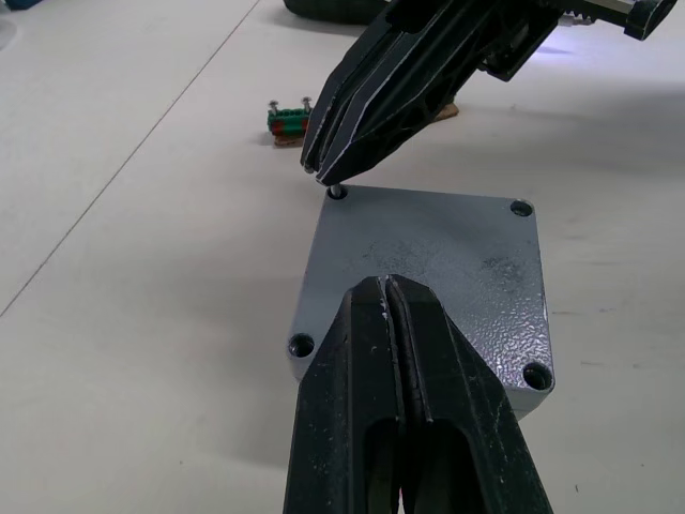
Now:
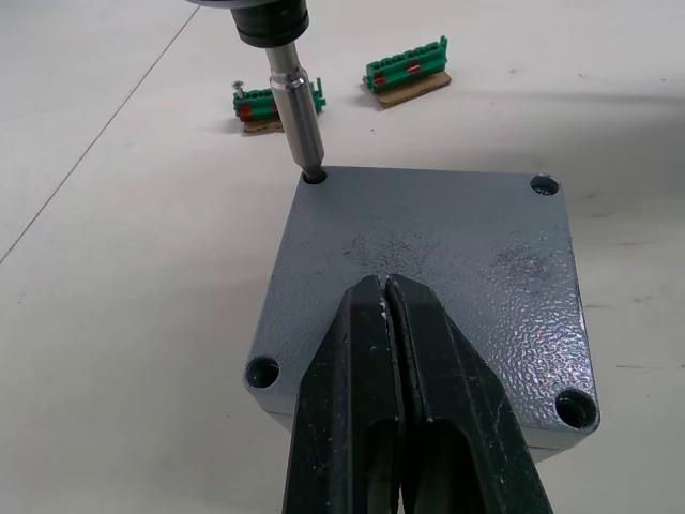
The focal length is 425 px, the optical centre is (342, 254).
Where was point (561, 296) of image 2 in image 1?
[530, 294]
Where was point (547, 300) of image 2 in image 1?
[519, 297]
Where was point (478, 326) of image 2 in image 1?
[464, 313]
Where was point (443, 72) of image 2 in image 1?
[452, 104]
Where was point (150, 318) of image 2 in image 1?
[190, 298]
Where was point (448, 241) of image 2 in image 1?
[446, 248]
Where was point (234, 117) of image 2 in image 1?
[267, 131]
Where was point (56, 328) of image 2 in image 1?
[109, 301]
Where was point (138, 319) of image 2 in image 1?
[180, 299]
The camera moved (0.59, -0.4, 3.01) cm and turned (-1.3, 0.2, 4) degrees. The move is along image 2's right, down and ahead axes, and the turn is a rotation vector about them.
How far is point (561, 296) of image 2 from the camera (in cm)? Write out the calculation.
Same point in image 1: (530, 294)
Lens distortion: small
Without the rotation = (530, 294) rotated by (1.3, -0.2, -4) degrees = (530, 271)
Disparity in x = 530 - 561 = -31 px
Pixels from centre = 530 - 342 = 188 px
Depth = (focal length * move right - pixels from centre * move ahead) / disparity = (425 * 0.59 - 188 * 3.01) / (-31) = (250.75 - 565.88) / (-31) = -315.13 / (-31) = 10.2 cm
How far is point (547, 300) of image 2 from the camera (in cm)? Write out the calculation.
Same point in image 1: (519, 297)
Lens distortion: small
Without the rotation = (519, 297) rotated by (1.3, -0.2, -4) degrees = (519, 275)
Disparity in x = 519 - 547 = -28 px
Pixels from centre = 519 - 342 = 177 px
Depth = (focal length * move right - pixels from centre * move ahead) / disparity = (425 * 0.59 - 177 * 3.01) / (-28) = (250.75 - 532.77) / (-28) = -282.02 / (-28) = 10.1 cm
